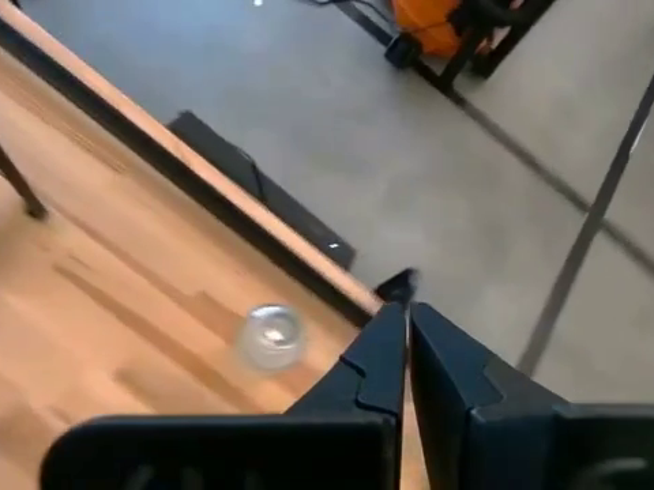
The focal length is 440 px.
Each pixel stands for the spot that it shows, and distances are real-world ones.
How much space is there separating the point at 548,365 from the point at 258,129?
1.33 metres

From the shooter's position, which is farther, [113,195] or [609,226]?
[609,226]

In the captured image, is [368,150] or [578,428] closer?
[578,428]

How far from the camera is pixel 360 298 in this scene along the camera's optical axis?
500 millimetres

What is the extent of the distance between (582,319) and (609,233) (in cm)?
46.0

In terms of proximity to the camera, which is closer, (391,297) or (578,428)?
(578,428)

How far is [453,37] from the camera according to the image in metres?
1.64

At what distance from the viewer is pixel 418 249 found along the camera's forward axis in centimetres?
155.8

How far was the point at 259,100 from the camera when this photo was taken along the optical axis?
158.7 cm

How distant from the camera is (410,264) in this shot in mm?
1531

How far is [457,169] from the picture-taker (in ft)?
5.65

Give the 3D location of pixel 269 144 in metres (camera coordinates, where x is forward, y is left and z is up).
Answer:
(1.541, 0.194, 0.342)

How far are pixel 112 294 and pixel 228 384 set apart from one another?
0.471 ft

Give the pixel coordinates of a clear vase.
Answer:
(271,334)

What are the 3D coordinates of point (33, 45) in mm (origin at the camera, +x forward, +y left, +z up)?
(498, 312, 213)

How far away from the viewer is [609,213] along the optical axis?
6.192 feet

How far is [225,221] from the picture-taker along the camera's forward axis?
50.3 centimetres

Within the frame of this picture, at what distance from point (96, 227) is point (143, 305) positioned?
0.09 metres
